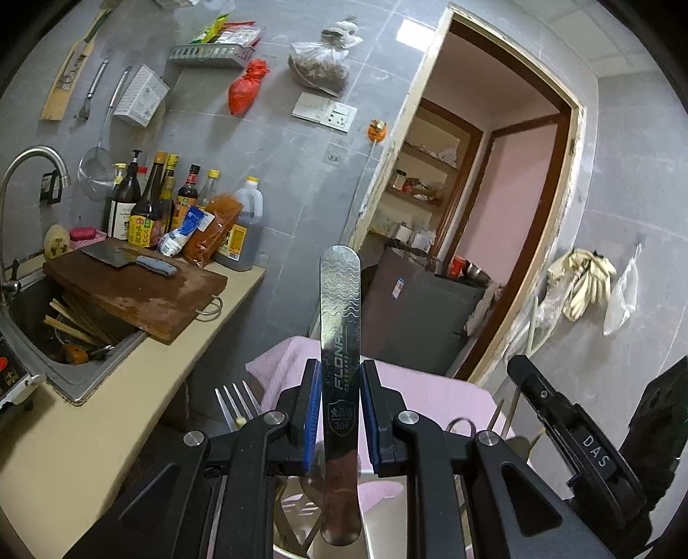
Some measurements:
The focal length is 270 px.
How far away does the surface at (206, 364) sit from the point where this was shot, in inches?
Answer: 34.7 inches.
How far away does the surface at (230, 180) sit from the point where this was shot, in inches?
Answer: 26.4 inches.
How far away does the surface at (485, 414) sit from the point where this was shot, in inches?
Answer: 18.4 inches.
